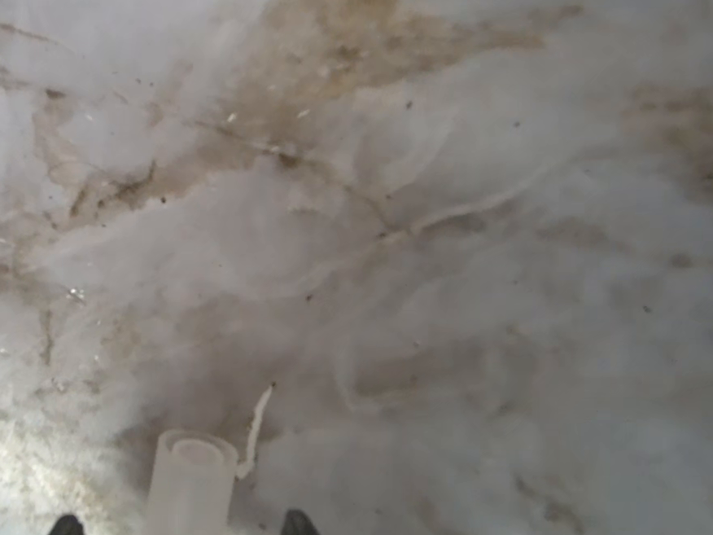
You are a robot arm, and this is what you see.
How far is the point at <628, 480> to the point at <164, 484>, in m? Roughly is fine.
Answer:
0.09 m.
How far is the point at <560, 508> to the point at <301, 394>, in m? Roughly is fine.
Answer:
0.05 m.
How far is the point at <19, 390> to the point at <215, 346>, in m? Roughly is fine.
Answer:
0.04 m.
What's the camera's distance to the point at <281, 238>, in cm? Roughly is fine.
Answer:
11 cm.
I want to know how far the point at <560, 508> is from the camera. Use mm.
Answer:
125 mm.
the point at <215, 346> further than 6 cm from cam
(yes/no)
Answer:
Yes.
